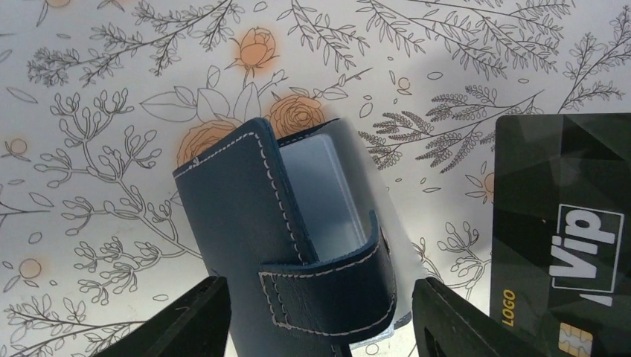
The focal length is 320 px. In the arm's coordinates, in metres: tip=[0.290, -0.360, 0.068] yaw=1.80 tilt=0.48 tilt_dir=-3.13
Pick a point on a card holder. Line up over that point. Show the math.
Card holder: at (314, 304)
Going straight down, the gripper lands at: (323, 293)
Error right in the image ≈ -0.004 m
Error up in the image ≈ 0.002 m
Image right, in the arm's axes = (cos(yaw), sin(yaw)) = (cos(1.80), sin(1.80)) = (-0.227, 0.974)
Image up, in the arm's axes = (-sin(yaw), cos(yaw)) = (-0.974, -0.227)
Move = error right × image right + error up × image up = -0.004 × (-0.227, 0.974) + 0.002 × (-0.974, -0.227) = (-0.001, -0.004) m
Target = tip + move = (0.290, -0.360) + (-0.001, -0.004) = (0.289, -0.364) m
Length of the move = √((-0.001)² + (-0.004)²) = 0.004 m
Already lined up (within 0.02 m)? 0.004 < 0.02, so yes
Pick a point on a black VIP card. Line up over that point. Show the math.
Black VIP card: at (562, 207)
Going straight down, the gripper lands at: (323, 293)
Error right in the image ≈ 0.073 m
Error up in the image ≈ 0.024 m
Image right, in the arm's axes = (cos(yaw), sin(yaw)) = (cos(1.80), sin(1.80)) = (-0.227, 0.974)
Image up, in the arm's axes = (-sin(yaw), cos(yaw)) = (-0.974, -0.227)
Move = error right × image right + error up × image up = 0.073 × (-0.227, 0.974) + 0.024 × (-0.974, -0.227) = (-0.040, 0.066) m
Target = tip + move = (0.290, -0.360) + (-0.040, 0.066) = (0.250, -0.294) m
Length of the move = √((-0.040)² + 0.066²) = 0.077 m
Already lined up (within 0.02 m)? 0.077 ≥ 0.02, so no
